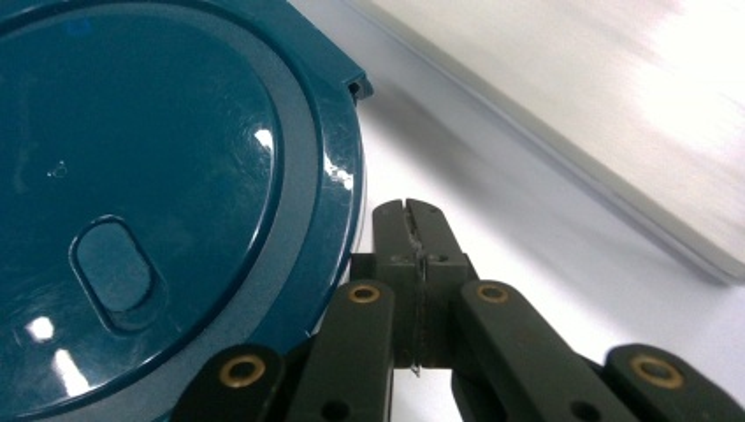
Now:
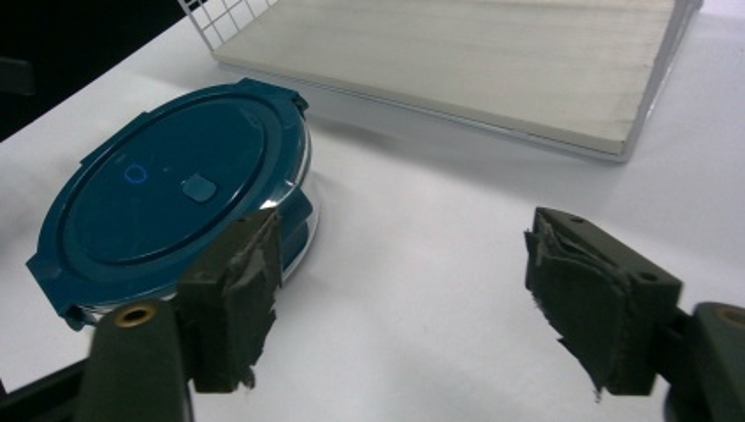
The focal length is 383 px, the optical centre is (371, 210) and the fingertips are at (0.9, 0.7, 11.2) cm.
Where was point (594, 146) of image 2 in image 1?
[707, 256]
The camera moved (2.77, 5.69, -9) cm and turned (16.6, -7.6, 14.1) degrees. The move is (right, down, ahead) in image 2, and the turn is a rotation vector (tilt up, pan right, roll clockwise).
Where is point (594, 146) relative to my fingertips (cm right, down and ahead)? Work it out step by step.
Same point in image 1: (707, 256)
Lens distortion: small
With the camera's turn undone = (707, 256) rotated by (-16.6, 7.6, -14.1) degrees = (847, 279)
Parallax in x = 847 - 594 = 253 px
Pixels from centre = 847 - 371 = 476 px
Depth = (focal length * move right - pixels from centre * move ahead) / parallax = (383 * 2.77 - 476 * (-9)) / 253 = (1060.91 - (-4284)) / 253 = 5344.91 / 253 = 21.1 cm
Right of the camera = (x - centre x) * depth / focal length = (594 - 371) * 21.1 / 383 = 12.3 cm
Down from the camera = (y - centre y) * depth / focal length = (146 - 210) * 21.1 / 383 = -3.5 cm
From the fingertips = (right, down, depth) - fingertips = (12.3, -3.5, 21.1) - (0.9, 0.7, 11.2) = (11.4, -4.2, 9.9) cm
Between the fingers? no
